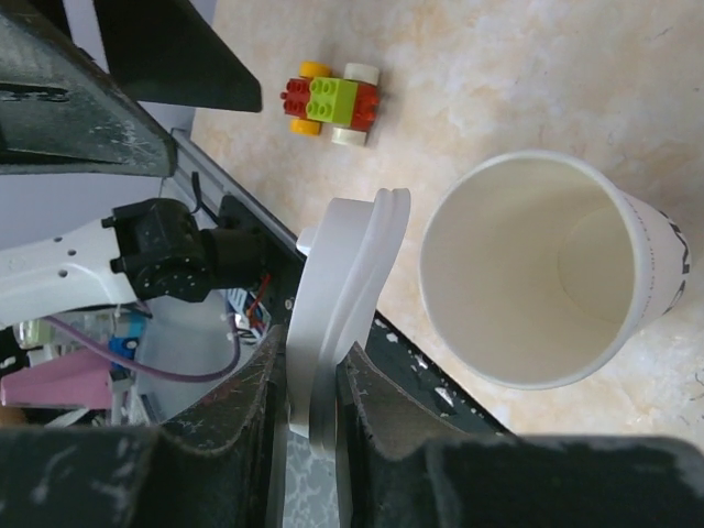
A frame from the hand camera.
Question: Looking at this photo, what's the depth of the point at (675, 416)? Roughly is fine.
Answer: about 24 cm

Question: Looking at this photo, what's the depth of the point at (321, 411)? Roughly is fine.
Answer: about 12 cm

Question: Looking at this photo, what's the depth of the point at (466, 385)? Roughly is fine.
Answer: about 33 cm

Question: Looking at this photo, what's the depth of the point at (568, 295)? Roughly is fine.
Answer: about 27 cm

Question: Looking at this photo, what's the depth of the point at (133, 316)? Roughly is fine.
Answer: about 77 cm

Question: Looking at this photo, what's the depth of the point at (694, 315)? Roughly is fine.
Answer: about 23 cm

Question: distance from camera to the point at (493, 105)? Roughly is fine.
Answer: about 31 cm

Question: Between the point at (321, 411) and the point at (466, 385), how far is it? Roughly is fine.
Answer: about 23 cm

